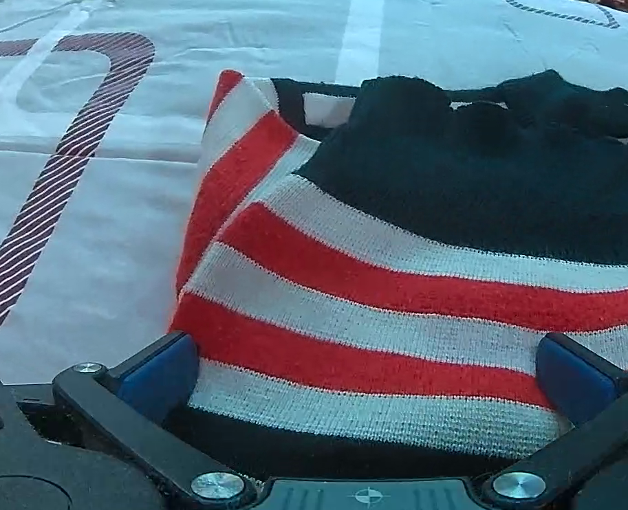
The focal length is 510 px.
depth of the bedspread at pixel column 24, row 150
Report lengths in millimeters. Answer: 246
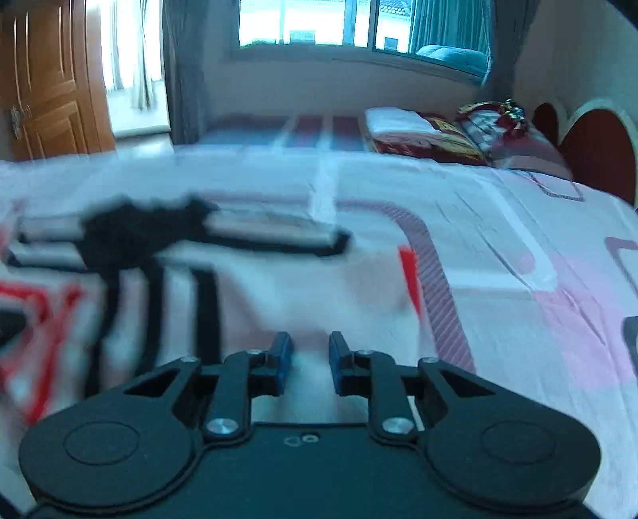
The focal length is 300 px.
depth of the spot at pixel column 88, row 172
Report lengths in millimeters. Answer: 387
